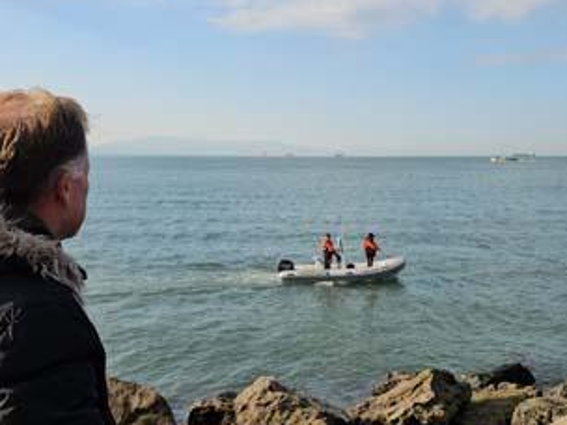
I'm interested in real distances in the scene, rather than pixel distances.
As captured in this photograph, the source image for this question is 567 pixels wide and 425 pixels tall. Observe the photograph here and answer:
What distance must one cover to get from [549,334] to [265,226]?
1459 inches

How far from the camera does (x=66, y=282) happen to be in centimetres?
186

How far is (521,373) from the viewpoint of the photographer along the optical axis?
53.0 ft

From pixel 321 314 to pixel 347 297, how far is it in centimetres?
315

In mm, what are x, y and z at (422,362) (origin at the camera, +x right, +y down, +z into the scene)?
(3604, 3897, 20381)

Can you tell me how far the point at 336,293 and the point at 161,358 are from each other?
36.1 feet

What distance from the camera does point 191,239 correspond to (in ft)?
163

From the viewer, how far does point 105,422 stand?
1919mm

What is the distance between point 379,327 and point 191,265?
15383mm

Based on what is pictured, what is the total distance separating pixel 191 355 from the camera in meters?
20.9

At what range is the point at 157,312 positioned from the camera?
27007 millimetres

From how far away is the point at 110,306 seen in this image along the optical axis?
92.4ft

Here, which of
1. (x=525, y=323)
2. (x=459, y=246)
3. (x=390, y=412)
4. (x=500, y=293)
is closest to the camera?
(x=390, y=412)

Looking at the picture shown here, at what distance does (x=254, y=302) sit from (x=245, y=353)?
24.1ft

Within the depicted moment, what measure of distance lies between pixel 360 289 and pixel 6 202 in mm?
29203

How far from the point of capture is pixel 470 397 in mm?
10618

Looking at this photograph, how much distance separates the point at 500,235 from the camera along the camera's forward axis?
4994 centimetres

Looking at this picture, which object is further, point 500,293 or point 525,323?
point 500,293

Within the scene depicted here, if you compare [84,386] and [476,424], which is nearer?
[84,386]

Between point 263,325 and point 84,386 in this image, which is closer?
point 84,386

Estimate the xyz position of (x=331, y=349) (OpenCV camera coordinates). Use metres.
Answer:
(1.32, 3.81, 21.91)

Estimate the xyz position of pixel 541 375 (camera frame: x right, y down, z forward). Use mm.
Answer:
(6189, 3913, 18700)

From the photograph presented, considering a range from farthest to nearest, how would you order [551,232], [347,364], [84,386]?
1. [551,232]
2. [347,364]
3. [84,386]
